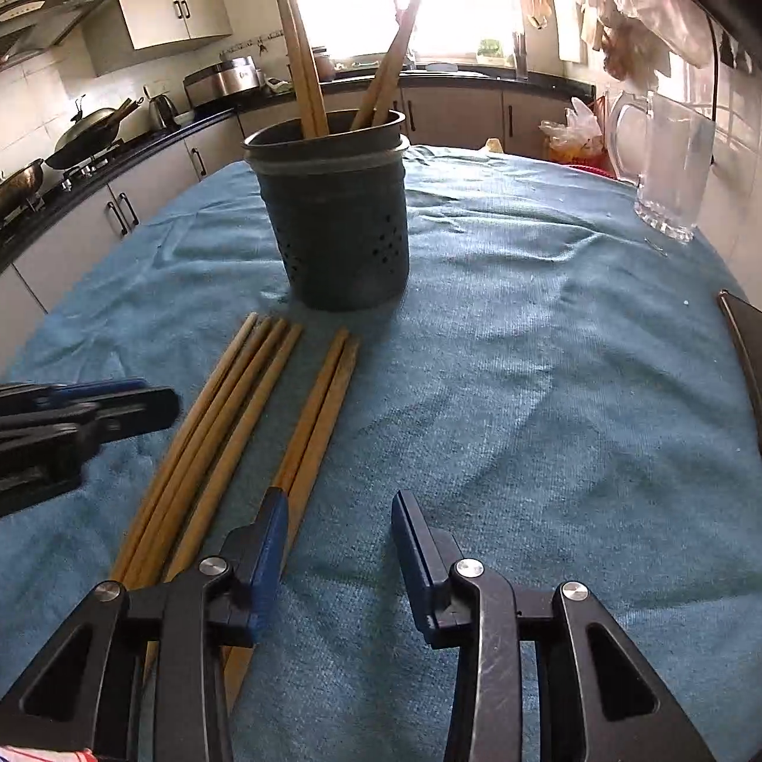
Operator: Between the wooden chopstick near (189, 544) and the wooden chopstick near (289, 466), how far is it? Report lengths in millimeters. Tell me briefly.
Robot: About 53 mm apart.
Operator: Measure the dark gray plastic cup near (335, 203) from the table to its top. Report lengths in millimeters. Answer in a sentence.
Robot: It's 98 mm tall.
